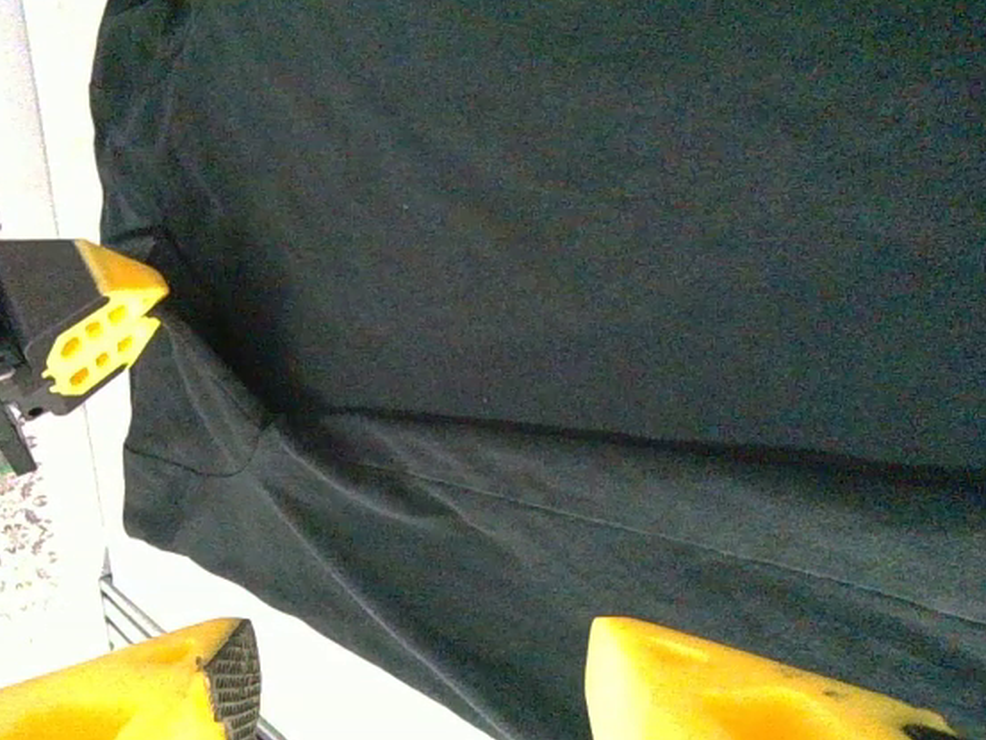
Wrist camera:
For the fingertips to be even with the cloth near (560, 309), the arm must advance 14.2 centimeters.
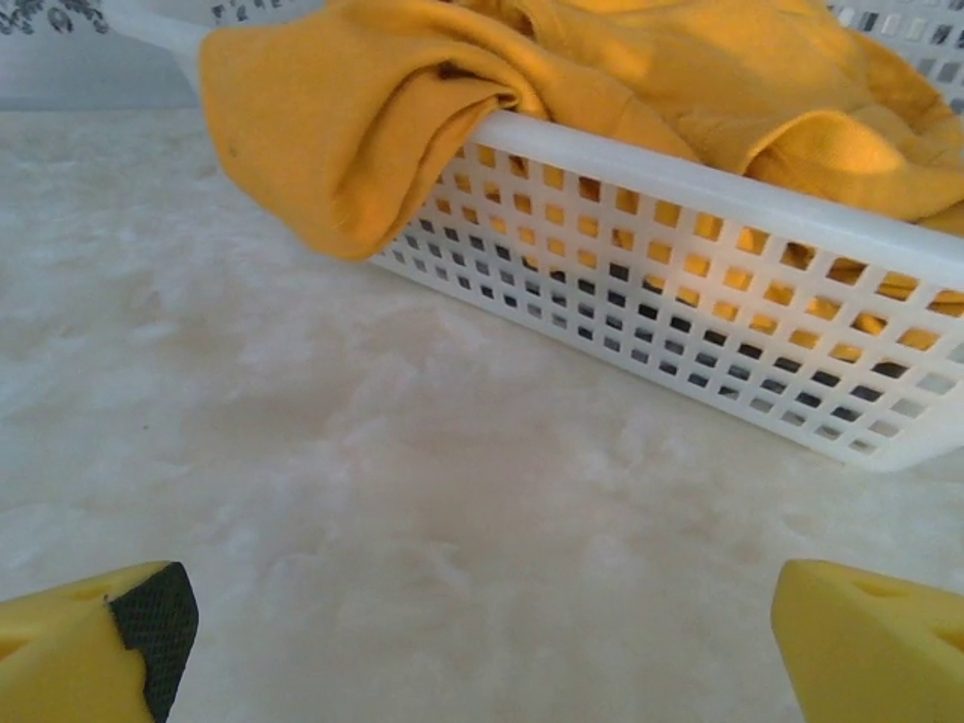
For the fingertips to be even with the orange-yellow t-shirt near (348, 127), the arm must advance 8.6 centimeters.
